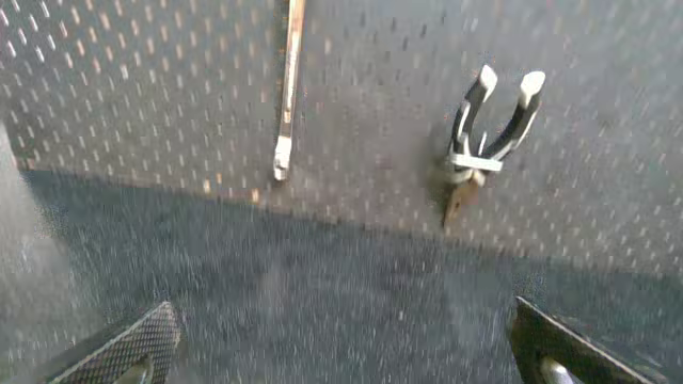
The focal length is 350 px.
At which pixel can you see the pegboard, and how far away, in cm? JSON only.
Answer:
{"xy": [598, 160], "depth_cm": 32.2}

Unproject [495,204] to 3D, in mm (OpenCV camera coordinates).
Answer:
(164, 11, 350)

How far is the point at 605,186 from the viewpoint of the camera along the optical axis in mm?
333

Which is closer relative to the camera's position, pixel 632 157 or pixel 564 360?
pixel 564 360

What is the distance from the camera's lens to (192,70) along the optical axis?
1.032ft

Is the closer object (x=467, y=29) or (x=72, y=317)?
(x=72, y=317)

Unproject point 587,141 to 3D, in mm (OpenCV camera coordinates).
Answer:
(233, -48, 315)

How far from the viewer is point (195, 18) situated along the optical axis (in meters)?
0.295

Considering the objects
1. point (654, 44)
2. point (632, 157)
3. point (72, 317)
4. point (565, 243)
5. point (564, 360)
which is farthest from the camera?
point (565, 243)

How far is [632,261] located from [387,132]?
0.997 feet

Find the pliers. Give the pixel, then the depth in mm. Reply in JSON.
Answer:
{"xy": [469, 162], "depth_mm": 301}

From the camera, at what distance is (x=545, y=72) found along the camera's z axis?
292 mm

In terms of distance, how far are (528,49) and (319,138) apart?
0.194m

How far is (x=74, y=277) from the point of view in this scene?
26.2 cm

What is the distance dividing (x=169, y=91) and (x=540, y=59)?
1.087 feet

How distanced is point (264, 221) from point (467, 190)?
20.6 cm

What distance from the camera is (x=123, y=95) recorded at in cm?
32.9

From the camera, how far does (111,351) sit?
75mm

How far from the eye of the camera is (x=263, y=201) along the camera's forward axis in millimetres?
368
